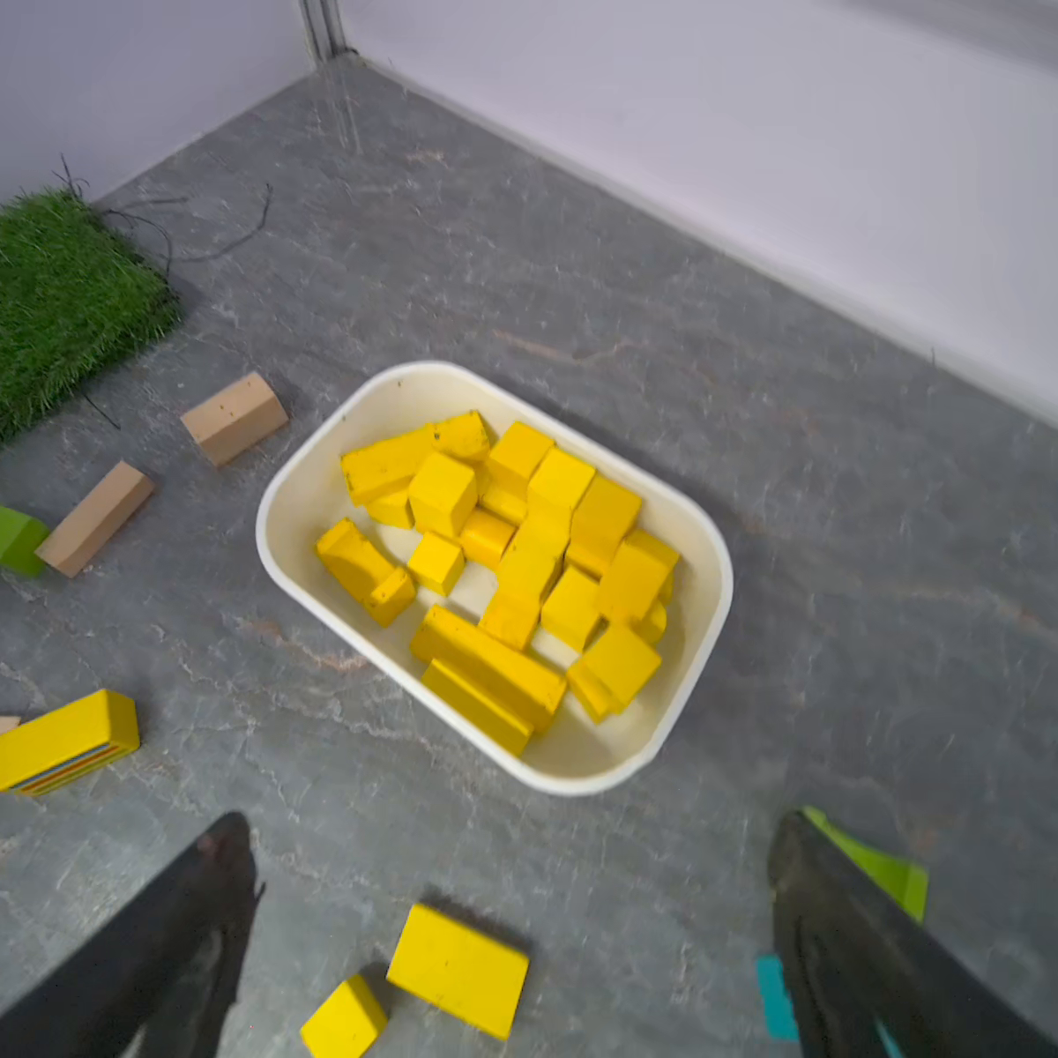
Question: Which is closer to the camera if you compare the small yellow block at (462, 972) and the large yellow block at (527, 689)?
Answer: the small yellow block

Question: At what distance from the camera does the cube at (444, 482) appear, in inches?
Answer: approximately 13.4in

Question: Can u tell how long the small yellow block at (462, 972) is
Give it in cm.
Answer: approximately 6.0cm

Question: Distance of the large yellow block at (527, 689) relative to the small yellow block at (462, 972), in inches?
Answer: approximately 4.9in

